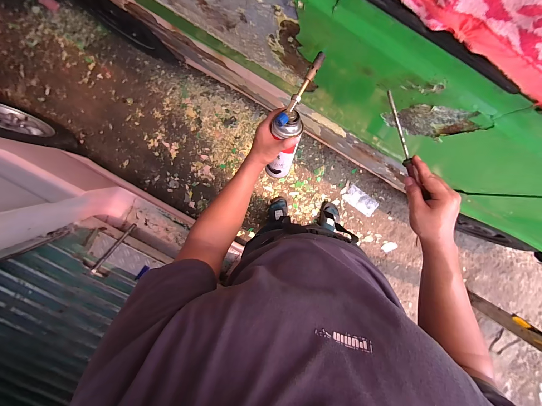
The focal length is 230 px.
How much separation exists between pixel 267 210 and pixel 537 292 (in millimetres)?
1772

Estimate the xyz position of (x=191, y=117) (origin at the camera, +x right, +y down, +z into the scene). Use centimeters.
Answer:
(-44.6, -48.3, 131.0)

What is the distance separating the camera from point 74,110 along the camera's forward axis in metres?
1.300

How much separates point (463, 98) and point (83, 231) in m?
1.171

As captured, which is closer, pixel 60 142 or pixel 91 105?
pixel 60 142

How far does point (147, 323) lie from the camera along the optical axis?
236mm

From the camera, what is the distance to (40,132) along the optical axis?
1.152 meters

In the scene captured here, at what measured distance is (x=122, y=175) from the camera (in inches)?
52.51

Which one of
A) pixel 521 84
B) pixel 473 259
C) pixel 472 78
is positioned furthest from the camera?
pixel 473 259

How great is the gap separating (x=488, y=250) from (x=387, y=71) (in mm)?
1612

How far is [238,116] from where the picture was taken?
1312 mm

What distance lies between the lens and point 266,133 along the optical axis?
48.4cm

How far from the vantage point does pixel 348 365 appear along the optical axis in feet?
0.667

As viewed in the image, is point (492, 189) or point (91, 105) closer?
point (492, 189)

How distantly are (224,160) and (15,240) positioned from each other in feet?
2.971

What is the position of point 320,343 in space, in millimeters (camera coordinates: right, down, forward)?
(46, 132, 218)

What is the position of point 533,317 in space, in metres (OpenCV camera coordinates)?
(1.667, 0.724, 1.483)

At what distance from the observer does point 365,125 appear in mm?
1137

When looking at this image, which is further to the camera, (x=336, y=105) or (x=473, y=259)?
(x=473, y=259)

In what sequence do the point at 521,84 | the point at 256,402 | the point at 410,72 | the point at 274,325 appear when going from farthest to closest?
1. the point at 410,72
2. the point at 521,84
3. the point at 274,325
4. the point at 256,402

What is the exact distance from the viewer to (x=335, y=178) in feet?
4.427

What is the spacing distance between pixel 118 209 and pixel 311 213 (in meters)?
0.971

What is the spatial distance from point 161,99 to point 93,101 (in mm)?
377
